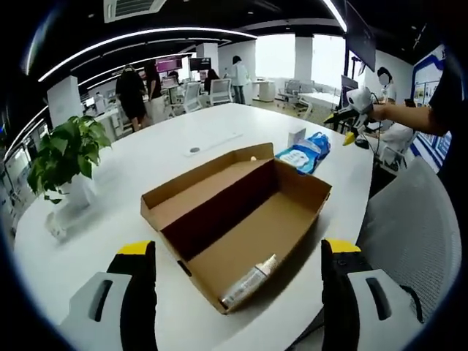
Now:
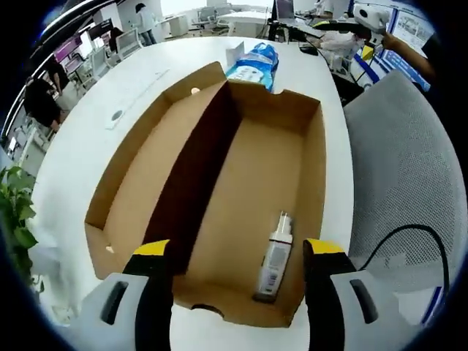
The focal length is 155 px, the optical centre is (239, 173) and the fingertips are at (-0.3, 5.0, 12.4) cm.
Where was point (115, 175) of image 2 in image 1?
[174, 189]
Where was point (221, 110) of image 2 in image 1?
[260, 178]
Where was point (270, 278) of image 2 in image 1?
[238, 290]
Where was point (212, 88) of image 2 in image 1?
[262, 161]
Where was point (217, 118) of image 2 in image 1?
[257, 182]
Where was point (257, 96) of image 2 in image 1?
[289, 175]
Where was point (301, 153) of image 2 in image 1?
[308, 225]
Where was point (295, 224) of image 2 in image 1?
[278, 266]
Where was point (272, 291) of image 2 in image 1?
[233, 300]
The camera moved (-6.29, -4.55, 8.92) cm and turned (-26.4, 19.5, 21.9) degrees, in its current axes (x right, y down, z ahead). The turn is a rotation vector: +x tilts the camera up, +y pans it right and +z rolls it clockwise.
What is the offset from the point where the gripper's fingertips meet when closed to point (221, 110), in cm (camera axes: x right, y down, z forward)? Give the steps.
In image 1: (260, 178)
Lens distortion: too large to triangulate
Depth ≈ 22.1 cm
Right of the camera ≈ -2.8 cm
Down from the camera ≈ -9.8 cm
From the fingertips = (right, down, depth) - fingertips = (-2.8, -9.8, 22.1) - (-0.3, 5.0, 12.4) = (-2.5, -14.8, 9.7) cm
Between the fingers? no
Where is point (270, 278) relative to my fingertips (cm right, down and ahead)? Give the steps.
In image 1: (238, 290)
Lens distortion: large, but it mostly cancels out here
With the camera's turn undone = (238, 290) rotated by (26.4, -19.5, -21.9) degrees = (214, 207)
Shift in y = 207 - 278 = -71 px
Pixels from centre = 207 - 173 = 34 px
Depth = (focal length × move down - pixels from centre × move ahead) / shift = (155 × (-4.55) - 34 × 8.92) / (-71) = (-705.25 - 303.28) / (-71) = -1008.53 / (-71) = 14.2 cm
Right of the camera ≈ 3.4 cm
Down from the camera ≈ 11.7 cm
From the fingertips = (right, down, depth) - fingertips = (3.4, 11.7, 14.2) - (-0.3, 5.0, 12.4) = (3.7, 6.7, 1.8) cm
Between the fingers? no
